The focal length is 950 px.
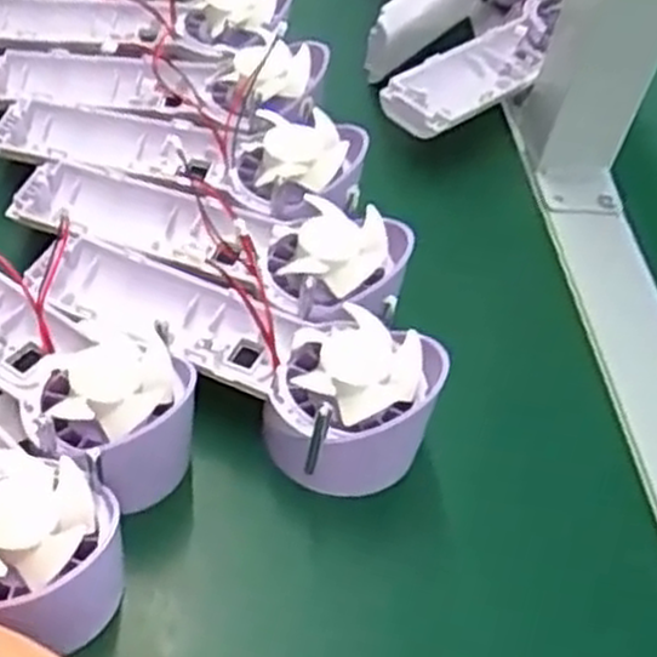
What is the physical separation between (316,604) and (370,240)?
145 mm

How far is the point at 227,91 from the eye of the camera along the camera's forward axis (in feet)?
1.575

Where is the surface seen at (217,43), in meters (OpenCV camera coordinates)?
(-0.059, -0.144, 0.499)

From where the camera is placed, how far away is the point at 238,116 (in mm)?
463

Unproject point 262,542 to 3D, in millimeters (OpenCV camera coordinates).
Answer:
(-27, 86, 371)

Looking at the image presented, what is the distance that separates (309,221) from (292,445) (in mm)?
100

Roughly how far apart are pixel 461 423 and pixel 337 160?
129 millimetres

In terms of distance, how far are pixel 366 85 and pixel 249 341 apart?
0.232m

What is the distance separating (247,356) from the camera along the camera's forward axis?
379 millimetres

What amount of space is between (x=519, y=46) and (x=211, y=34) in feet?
0.557

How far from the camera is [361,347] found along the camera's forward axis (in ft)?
1.167

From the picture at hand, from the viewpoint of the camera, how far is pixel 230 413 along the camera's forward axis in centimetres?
38.2

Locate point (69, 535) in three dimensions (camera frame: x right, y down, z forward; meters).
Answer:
(-0.081, 0.065, 0.283)

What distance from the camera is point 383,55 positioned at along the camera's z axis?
1.783 feet

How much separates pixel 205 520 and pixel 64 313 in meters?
0.100

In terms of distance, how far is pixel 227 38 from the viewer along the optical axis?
1.635 ft

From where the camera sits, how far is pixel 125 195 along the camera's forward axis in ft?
1.411

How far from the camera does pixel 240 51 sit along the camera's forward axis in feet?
1.558
